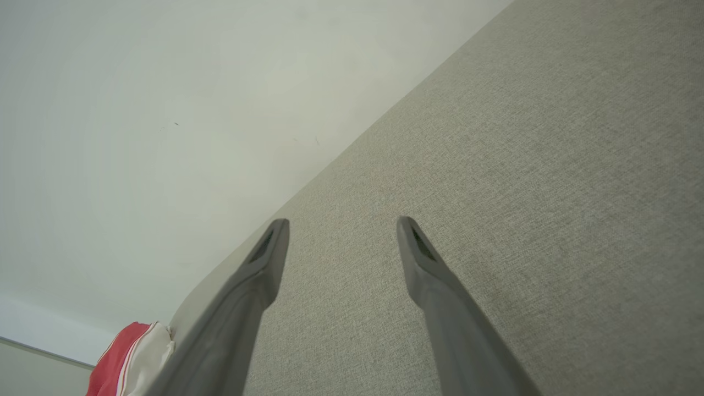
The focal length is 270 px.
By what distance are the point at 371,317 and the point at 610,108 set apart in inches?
8.32

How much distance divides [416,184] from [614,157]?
0.443 ft

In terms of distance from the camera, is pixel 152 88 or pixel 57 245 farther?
pixel 57 245

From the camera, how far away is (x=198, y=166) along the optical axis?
2.117ft

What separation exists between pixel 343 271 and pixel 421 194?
0.10 metres

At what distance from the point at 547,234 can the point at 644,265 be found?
43 millimetres

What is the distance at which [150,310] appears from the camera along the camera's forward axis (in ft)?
3.12

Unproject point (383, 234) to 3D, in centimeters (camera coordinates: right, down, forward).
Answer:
(2.7, 1.4, 24.2)

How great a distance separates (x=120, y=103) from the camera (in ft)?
1.81

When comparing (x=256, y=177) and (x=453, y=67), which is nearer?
(x=453, y=67)

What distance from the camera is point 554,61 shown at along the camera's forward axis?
21.7 centimetres

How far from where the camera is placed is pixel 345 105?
1.915 ft

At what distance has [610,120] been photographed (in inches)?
6.25

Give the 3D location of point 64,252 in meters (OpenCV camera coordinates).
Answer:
(-0.877, 0.102, 0.778)

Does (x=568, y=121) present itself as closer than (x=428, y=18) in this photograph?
Yes

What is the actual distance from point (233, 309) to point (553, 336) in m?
0.15

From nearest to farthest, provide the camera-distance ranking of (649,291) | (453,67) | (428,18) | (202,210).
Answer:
(649,291), (453,67), (428,18), (202,210)

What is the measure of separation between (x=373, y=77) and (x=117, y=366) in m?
0.71

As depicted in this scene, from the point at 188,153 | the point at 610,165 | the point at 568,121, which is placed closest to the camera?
the point at 610,165

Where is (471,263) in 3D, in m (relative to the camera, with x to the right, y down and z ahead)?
(0.077, 0.029, 0.174)

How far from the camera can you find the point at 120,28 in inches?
18.84

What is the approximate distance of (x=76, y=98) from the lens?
54.1 centimetres

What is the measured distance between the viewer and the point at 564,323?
0.422 ft
